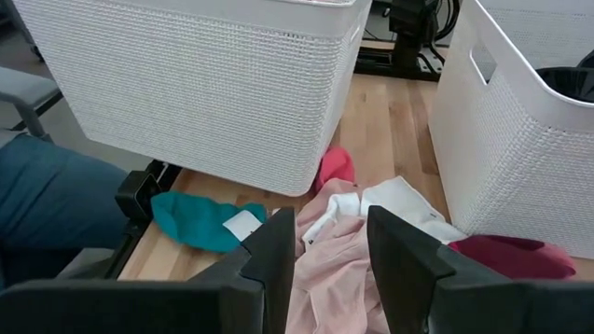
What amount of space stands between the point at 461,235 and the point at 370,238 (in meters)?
0.316

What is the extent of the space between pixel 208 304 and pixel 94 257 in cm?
138.0

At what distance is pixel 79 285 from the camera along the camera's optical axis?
3.6 centimetres

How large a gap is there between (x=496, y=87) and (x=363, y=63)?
0.404m

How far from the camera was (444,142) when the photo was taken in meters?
0.447

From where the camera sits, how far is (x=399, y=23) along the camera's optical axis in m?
0.618

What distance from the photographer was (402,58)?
0.658 m

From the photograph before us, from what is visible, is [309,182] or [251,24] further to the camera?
[309,182]

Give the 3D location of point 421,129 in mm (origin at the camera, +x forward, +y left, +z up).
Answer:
(537, -223, 68)

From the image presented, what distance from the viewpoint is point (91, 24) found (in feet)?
0.971

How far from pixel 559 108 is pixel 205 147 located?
0.333m

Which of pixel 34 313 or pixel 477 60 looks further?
pixel 477 60

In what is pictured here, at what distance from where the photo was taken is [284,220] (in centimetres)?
9.1

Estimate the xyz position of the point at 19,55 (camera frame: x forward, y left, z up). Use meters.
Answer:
(2.313, 2.117, 0.848)

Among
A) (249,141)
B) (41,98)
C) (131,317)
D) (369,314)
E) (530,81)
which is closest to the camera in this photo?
(131,317)

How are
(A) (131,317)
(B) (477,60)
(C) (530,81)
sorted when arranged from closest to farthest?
(A) (131,317)
(C) (530,81)
(B) (477,60)

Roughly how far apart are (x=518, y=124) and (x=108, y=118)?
0.446 m

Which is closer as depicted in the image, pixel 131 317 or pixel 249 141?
pixel 131 317

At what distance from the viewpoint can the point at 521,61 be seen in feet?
0.841

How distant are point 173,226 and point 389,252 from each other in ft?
1.093

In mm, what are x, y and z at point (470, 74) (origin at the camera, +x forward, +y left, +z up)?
(368, -214, 114)

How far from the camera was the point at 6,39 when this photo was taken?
2494 mm

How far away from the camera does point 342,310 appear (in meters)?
0.267
